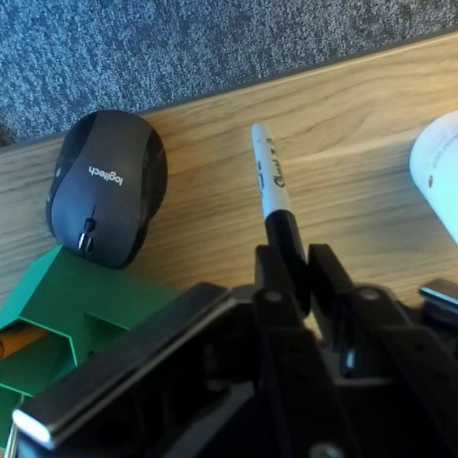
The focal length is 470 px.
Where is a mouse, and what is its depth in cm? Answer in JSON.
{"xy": [110, 182], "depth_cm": 27.2}
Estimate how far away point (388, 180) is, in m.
0.31
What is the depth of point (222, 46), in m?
0.98
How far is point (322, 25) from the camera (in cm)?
95.9
